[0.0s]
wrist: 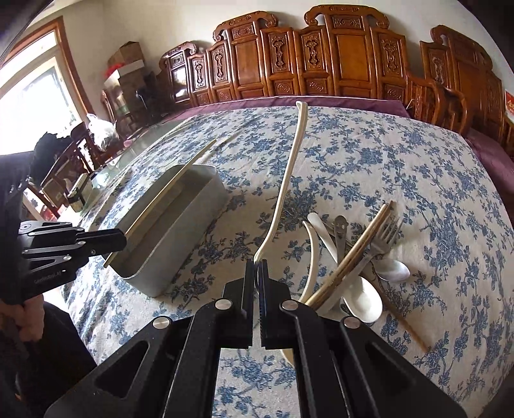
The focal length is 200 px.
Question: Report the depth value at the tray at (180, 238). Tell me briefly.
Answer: About 23.8 centimetres.

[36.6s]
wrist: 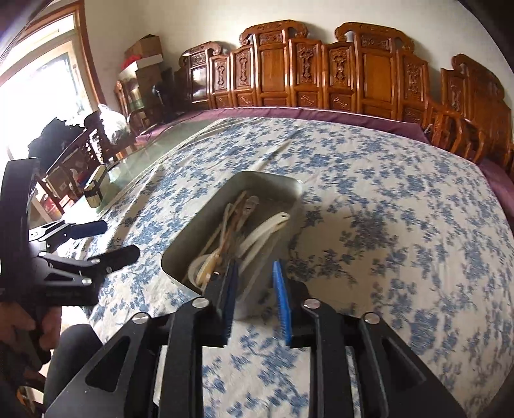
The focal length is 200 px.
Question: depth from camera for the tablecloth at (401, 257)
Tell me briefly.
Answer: Around 22.1 centimetres.

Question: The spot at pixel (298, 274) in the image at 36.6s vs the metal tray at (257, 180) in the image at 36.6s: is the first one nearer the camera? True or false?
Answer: true

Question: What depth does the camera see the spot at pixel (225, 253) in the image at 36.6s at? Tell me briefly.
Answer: Maybe 24.3 centimetres.

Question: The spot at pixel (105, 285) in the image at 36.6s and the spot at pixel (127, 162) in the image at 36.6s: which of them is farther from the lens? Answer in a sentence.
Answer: The spot at pixel (127, 162) in the image at 36.6s sits farther back.

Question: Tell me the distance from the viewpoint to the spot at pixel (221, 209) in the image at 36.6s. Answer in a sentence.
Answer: Its depth is about 31.2 centimetres.

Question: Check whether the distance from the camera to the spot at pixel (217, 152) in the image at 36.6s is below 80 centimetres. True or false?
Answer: true

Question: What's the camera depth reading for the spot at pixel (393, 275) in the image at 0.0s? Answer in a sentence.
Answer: I'd say 17.1 centimetres.

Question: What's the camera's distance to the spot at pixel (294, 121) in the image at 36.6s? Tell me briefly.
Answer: Maybe 62.6 centimetres.

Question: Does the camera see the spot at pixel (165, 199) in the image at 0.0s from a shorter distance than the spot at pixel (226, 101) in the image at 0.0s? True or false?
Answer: true

